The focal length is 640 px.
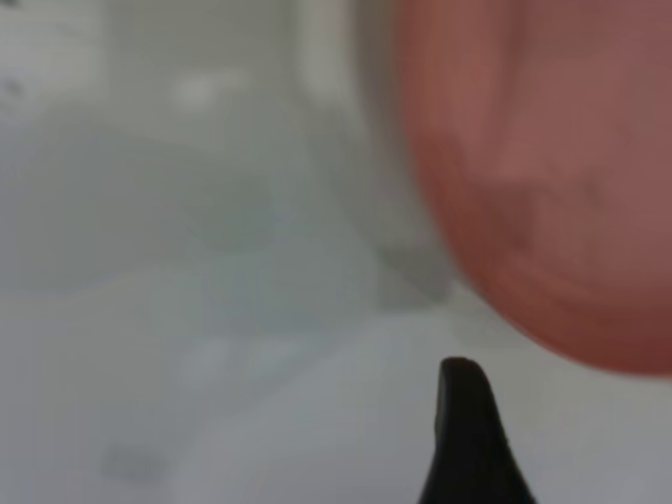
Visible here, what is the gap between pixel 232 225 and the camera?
0.19 metres

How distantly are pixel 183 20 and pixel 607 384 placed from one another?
0.644 feet

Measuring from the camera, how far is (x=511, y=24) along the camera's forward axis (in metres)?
0.18

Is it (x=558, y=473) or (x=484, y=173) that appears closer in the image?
(x=484, y=173)

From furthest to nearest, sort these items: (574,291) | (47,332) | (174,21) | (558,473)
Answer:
(558,473)
(574,291)
(47,332)
(174,21)

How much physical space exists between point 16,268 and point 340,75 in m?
0.11

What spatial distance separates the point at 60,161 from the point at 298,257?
0.237 ft

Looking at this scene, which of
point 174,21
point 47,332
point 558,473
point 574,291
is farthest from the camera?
point 558,473

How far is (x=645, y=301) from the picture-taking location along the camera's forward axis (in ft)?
0.74

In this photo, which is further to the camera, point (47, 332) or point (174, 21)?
point (47, 332)

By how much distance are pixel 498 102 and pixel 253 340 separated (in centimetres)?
10.5

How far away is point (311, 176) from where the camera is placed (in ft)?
0.63

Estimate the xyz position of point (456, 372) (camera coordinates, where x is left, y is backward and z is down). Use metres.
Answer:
(-0.020, -0.116, 0.020)

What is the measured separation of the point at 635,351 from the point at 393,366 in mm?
80

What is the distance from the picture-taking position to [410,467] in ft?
0.79

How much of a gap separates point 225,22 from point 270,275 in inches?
2.93

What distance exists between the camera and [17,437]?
0.20 metres

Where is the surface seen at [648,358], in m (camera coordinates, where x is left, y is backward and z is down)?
(-0.100, -0.213, 0.033)

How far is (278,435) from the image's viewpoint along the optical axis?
22.3 cm

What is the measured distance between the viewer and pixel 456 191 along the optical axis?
195 millimetres

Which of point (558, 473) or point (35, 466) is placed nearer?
point (35, 466)

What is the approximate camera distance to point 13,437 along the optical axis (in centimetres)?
20.1

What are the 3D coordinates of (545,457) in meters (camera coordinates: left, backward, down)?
(-0.079, -0.254, 0.077)
